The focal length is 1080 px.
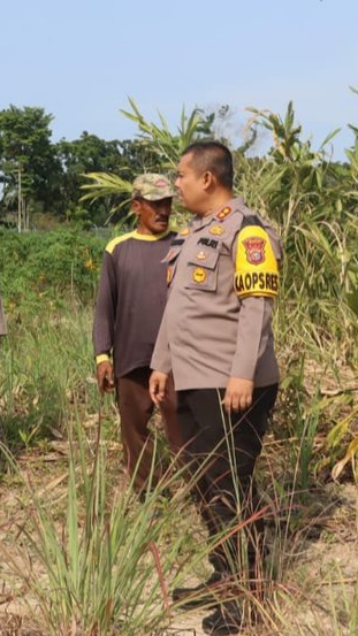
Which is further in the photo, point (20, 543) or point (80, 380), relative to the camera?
point (80, 380)

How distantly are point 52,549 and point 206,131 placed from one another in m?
3.96

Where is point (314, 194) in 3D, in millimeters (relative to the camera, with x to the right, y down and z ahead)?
(766, -694, 6089)

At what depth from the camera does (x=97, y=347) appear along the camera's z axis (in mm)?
5137

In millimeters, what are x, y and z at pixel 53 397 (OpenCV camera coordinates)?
(-754, 476, 6533)

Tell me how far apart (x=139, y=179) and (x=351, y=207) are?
181cm

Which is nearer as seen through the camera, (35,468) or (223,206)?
(223,206)

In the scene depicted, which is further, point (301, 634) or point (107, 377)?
point (107, 377)

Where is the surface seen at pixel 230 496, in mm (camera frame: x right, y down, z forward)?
(180, 620, 3820)

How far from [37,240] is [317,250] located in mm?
15014

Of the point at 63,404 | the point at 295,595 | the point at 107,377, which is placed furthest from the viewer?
the point at 63,404

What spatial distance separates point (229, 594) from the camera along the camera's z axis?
3.31 meters

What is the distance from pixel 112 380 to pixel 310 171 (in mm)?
1771

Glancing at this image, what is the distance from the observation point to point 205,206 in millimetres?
3883

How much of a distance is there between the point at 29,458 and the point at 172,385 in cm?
159

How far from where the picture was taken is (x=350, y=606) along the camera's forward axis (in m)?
3.24

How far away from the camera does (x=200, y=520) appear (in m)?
4.04

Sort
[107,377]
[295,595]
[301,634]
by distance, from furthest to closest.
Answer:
[107,377]
[295,595]
[301,634]

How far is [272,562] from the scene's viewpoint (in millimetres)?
3390

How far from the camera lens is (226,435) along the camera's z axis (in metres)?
3.63

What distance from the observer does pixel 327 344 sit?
5.68m

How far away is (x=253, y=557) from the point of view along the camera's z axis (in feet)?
12.6

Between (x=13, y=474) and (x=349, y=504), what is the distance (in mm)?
1785
